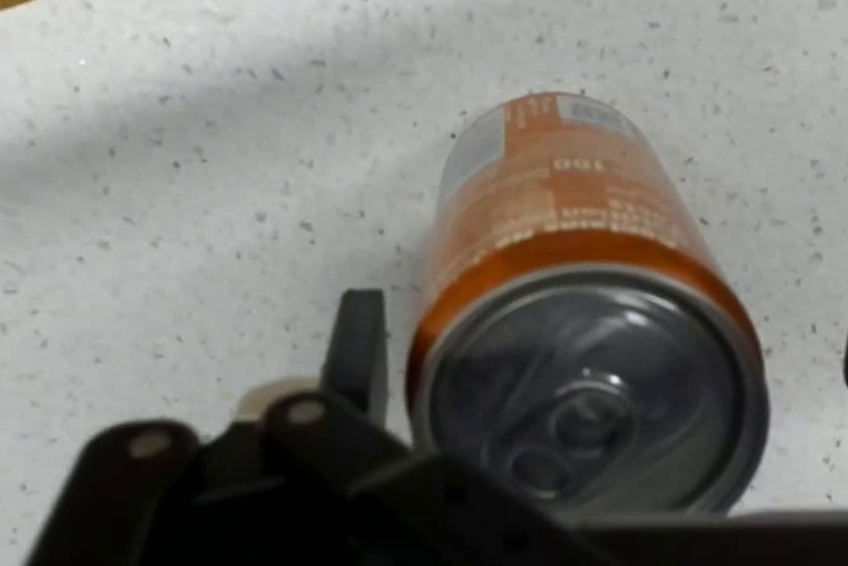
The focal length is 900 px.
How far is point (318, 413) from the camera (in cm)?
11.7
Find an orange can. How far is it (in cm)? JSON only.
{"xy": [587, 364], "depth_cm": 13.9}
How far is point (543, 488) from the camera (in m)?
0.147
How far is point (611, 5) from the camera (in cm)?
21.1
